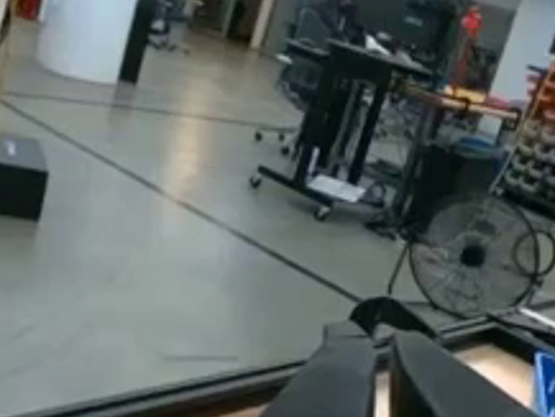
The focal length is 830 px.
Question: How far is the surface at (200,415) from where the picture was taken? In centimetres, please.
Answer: About 51.8cm from the camera.

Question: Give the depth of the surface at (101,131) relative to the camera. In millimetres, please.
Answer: Around 3997mm.

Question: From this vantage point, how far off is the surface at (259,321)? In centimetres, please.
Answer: Close to 248.8cm.

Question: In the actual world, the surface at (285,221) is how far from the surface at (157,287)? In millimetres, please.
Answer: Somewhere around 1144mm.

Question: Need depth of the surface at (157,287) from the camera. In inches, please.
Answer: It's roughly 99.1in from the lens.

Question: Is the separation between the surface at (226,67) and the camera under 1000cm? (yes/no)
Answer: yes

